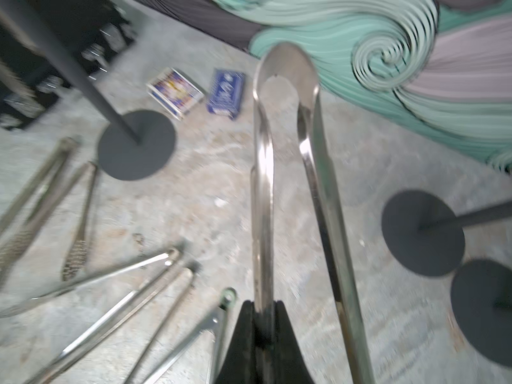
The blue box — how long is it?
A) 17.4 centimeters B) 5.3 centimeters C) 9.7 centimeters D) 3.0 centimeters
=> C
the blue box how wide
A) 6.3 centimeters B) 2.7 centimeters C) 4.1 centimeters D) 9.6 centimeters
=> A
